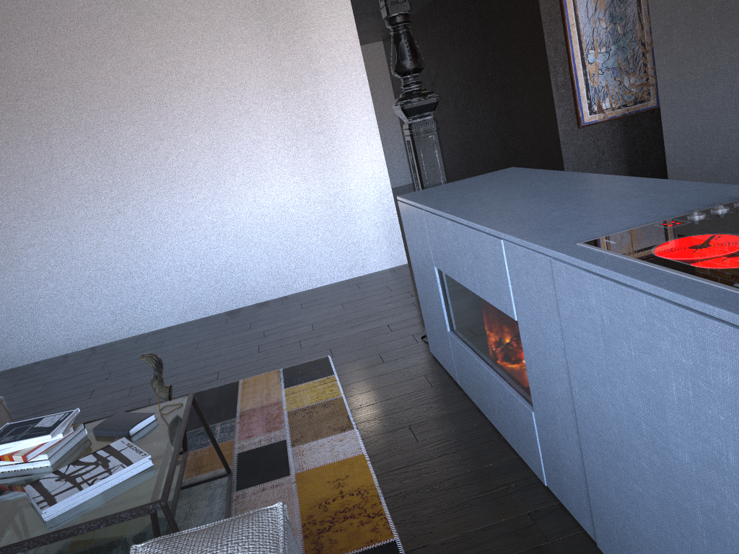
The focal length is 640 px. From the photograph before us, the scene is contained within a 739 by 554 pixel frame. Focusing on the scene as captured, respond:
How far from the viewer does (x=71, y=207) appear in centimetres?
486

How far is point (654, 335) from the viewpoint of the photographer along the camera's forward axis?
115cm

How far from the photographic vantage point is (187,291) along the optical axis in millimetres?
5143

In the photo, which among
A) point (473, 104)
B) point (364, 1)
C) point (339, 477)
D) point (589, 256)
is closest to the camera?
point (589, 256)

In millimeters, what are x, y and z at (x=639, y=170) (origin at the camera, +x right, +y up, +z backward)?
(2368, 969, -5608)

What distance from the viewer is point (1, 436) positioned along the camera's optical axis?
2.12 meters

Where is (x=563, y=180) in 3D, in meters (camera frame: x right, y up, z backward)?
(0.73, 0.38, -2.42)

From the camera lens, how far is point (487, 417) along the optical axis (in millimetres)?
2499

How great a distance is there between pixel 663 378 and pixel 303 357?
2739mm

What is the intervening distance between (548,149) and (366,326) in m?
2.74

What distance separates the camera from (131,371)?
13.8ft

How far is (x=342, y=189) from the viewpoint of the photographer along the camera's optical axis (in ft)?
17.0

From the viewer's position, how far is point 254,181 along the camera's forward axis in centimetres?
506

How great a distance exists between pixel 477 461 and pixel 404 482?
0.88 feet

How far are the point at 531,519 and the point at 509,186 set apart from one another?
1.30 meters

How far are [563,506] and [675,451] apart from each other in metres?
0.81

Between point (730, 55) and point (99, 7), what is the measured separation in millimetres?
4249

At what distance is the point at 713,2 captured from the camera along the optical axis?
3.90m

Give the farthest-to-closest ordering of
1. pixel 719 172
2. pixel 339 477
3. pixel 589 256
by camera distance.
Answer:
pixel 719 172 > pixel 339 477 > pixel 589 256

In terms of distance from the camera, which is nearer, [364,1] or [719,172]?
[719,172]

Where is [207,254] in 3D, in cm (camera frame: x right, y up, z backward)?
(-129, 21, -511)

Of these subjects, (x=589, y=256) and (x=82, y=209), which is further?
(x=82, y=209)
